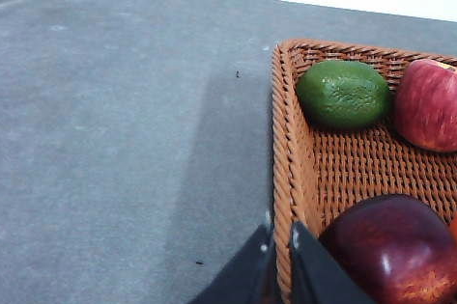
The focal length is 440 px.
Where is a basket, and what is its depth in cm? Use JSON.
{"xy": [326, 170], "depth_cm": 33.0}
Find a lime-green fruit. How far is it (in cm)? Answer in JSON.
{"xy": [343, 95], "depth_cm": 34.5}
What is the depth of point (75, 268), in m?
0.242
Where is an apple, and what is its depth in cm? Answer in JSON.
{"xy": [442, 99], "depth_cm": 32.9}
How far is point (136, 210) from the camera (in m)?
0.285
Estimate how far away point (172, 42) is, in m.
0.519
